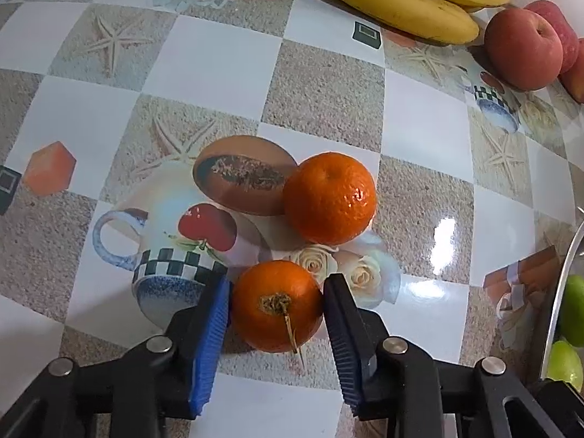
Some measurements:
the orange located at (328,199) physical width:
1.5 inches
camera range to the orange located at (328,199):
5.1 inches
